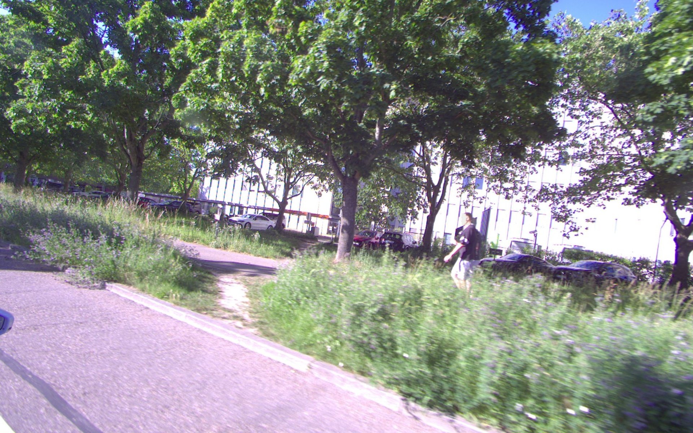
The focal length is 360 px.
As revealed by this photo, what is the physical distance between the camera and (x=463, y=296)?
453cm

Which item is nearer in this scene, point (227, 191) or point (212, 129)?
point (212, 129)

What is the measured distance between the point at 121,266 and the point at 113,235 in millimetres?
2236

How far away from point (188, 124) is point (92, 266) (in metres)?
4.94

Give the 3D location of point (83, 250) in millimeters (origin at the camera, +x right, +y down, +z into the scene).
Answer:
(-4265, 376, 5749)

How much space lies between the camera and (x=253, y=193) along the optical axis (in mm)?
66432

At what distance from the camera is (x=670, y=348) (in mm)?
3726

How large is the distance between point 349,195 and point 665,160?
308 inches

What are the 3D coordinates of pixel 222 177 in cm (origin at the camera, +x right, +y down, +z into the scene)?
(-480, -179, 1357)

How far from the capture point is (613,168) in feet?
50.7

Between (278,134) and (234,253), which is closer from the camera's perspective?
(234,253)

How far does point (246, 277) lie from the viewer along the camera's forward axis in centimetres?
767

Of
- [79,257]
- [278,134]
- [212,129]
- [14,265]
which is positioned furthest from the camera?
[278,134]

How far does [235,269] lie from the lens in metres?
8.37

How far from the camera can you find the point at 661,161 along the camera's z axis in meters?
7.30

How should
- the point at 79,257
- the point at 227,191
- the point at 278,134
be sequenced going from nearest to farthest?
the point at 79,257
the point at 278,134
the point at 227,191

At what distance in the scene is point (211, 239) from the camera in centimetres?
1276

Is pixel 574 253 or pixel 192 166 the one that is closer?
pixel 574 253

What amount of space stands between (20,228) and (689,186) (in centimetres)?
1619

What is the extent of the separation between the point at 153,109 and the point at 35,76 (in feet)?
11.6

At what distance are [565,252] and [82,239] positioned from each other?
95.9ft

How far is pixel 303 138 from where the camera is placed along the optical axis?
38.4 ft

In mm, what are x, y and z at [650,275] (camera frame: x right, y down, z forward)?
(19946, 3114, 23516)
